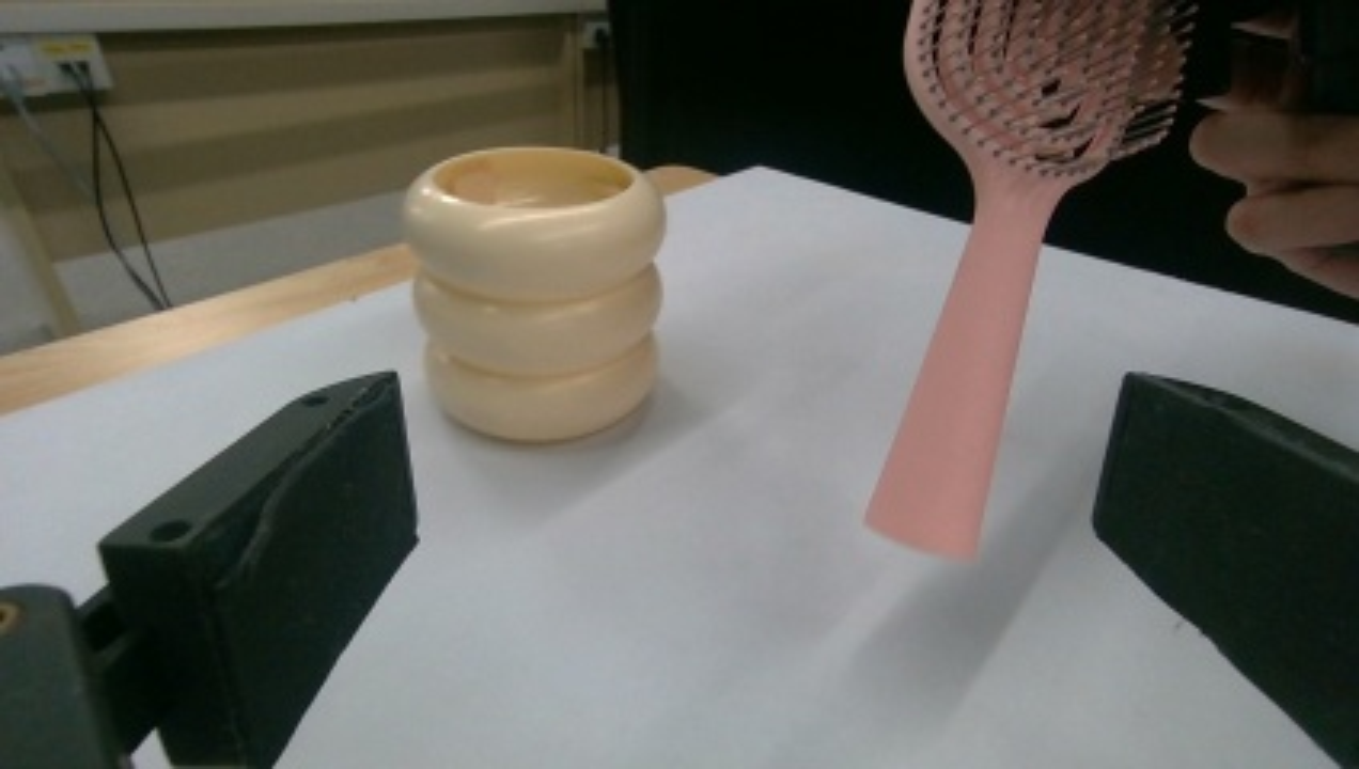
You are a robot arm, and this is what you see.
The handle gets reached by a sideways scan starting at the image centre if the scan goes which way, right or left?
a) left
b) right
b
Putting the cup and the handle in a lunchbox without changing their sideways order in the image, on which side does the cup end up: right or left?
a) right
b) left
b
